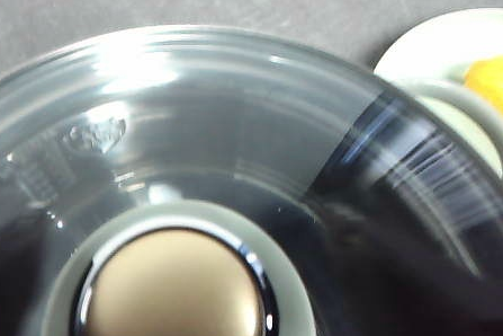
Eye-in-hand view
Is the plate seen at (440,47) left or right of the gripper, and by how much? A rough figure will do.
right 0.18 metres
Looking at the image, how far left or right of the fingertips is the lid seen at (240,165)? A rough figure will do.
right 0.02 metres
